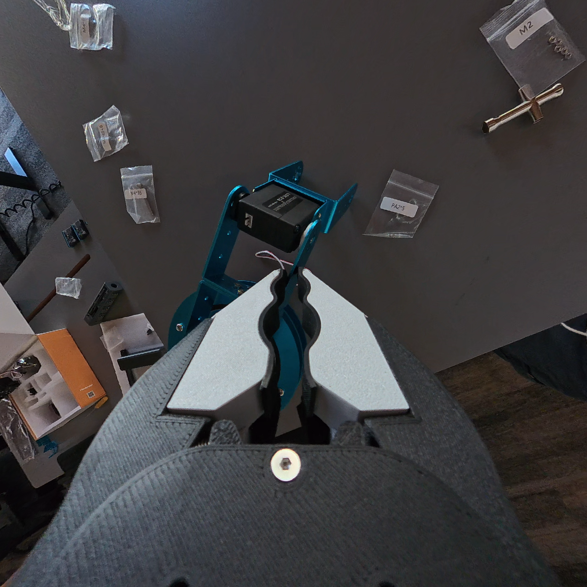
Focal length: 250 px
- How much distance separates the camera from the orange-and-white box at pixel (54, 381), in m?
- roughly 0.855 m
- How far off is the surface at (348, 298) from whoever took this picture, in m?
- roughly 0.242 m
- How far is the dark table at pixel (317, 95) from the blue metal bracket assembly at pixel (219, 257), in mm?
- roughly 173 mm
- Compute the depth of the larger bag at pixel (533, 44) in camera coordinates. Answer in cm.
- roughly 17.1 cm
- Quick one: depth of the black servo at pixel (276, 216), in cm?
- roughly 14.6 cm
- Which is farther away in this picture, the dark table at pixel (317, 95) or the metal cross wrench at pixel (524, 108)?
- the dark table
